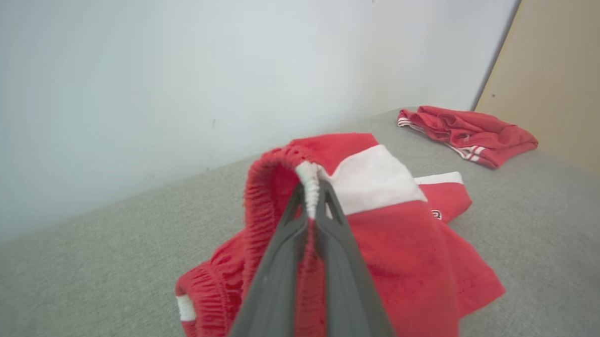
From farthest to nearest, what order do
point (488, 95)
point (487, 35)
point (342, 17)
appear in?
1. point (488, 95)
2. point (487, 35)
3. point (342, 17)

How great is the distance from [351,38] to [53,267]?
24.29 inches

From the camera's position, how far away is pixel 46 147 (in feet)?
1.094

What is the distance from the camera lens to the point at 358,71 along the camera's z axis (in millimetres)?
618

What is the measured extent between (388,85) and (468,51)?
464 mm

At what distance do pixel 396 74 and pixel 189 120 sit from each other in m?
0.582

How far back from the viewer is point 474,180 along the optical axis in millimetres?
336

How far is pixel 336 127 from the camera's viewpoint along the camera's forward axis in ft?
2.166

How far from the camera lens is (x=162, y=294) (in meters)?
0.171

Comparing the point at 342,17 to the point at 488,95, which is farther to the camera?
the point at 488,95

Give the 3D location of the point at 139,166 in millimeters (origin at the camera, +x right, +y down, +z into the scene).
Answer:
(-273, -4, 416)

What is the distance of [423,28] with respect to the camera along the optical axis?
2.249 feet

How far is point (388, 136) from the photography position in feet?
1.468

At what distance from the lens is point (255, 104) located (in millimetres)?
494

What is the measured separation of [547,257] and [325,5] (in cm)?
53.2

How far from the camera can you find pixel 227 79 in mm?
441

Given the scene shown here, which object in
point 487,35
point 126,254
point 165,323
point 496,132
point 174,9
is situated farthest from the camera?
point 487,35

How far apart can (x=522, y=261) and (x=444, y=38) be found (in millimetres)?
787

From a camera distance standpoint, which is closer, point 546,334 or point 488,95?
point 546,334

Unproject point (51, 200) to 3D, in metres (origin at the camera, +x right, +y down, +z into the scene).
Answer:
(-0.380, 0.049, 0.360)

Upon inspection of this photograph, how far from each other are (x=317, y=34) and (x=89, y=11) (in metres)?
0.371

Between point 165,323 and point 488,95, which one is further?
point 488,95

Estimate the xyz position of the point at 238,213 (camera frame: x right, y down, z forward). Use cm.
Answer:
(-6.3, 4.6, 24.9)
